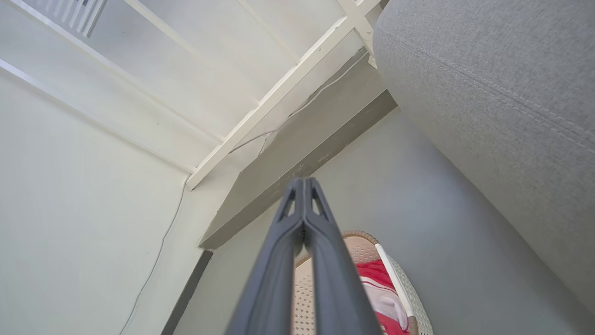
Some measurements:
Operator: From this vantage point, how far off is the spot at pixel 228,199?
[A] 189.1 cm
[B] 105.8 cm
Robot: B
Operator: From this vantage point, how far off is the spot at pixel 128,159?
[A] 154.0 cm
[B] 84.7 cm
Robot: B
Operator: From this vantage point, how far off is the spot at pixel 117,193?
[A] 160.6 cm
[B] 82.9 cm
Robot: B
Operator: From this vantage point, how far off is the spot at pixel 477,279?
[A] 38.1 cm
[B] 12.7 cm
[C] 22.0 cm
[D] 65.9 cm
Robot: A
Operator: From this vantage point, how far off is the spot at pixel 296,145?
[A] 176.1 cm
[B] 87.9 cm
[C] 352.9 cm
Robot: B
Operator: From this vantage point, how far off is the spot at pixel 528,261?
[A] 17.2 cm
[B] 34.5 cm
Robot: B
